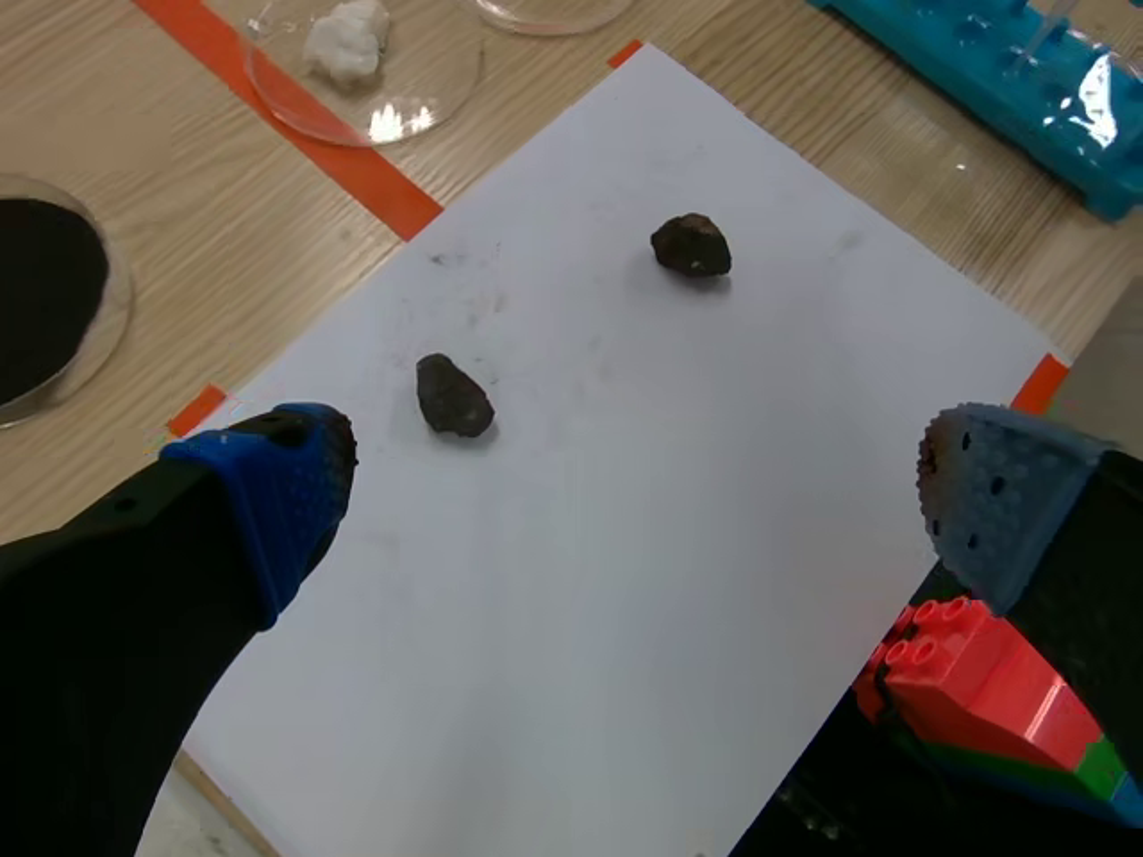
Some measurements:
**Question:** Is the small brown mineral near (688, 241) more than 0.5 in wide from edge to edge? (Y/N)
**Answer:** Y

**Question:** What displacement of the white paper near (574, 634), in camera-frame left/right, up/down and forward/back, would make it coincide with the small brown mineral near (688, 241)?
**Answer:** right 1.5 in, up 5.0 in and forward 1.1 in

